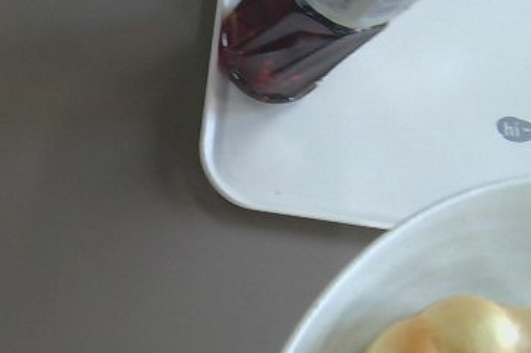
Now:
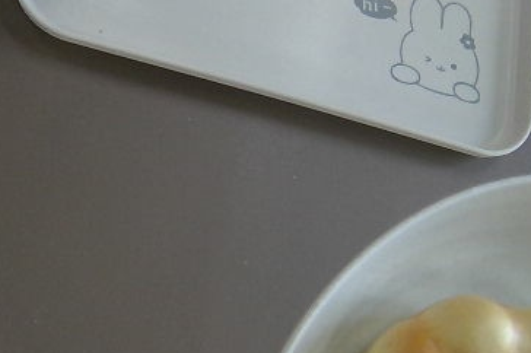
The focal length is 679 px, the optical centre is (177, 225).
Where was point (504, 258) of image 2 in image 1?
out of view
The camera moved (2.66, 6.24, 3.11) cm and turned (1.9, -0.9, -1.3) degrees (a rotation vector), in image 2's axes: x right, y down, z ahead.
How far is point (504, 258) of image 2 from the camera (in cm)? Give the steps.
Match in image 1: out of view, so can't triangulate
Estimated depth ≈ 19.4 cm
